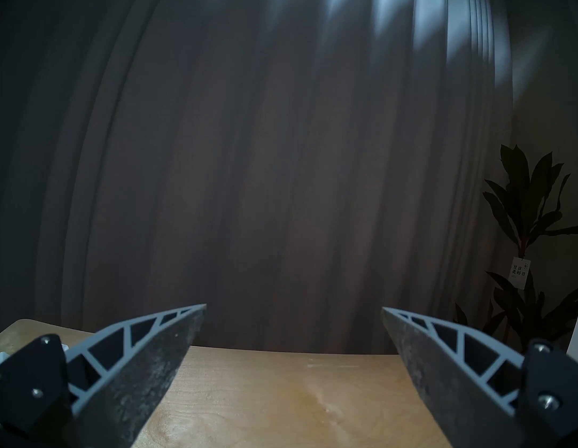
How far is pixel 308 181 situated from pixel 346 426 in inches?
33.24

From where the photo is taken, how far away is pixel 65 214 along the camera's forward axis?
76.8cm

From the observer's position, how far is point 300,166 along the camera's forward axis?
1.018 metres

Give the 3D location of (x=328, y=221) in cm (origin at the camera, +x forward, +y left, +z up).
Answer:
(103.9, -15.9, 1.0)

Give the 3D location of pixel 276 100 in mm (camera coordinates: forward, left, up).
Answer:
(981, 47, 473)

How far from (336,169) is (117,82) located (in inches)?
33.00

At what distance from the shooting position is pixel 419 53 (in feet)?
3.679

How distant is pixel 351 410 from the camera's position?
13.03 inches

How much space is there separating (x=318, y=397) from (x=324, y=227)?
0.738 meters

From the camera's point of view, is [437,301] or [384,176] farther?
[437,301]

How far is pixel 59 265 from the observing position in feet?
2.516

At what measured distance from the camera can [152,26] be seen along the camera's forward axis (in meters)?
0.813

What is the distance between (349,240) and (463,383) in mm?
1024

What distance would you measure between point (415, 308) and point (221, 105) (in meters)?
1.186

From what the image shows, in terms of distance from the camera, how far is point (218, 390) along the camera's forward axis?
0.322 meters

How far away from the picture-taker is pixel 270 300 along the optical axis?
3.357 feet

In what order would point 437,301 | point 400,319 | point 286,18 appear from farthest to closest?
point 437,301, point 286,18, point 400,319

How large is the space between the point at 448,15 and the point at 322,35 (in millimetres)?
824

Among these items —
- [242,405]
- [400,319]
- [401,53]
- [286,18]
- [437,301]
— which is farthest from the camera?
[437,301]

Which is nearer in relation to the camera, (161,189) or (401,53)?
(161,189)

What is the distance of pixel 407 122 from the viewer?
1099 millimetres

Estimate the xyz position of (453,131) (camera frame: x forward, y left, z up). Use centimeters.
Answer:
(116.5, -78.9, 45.2)
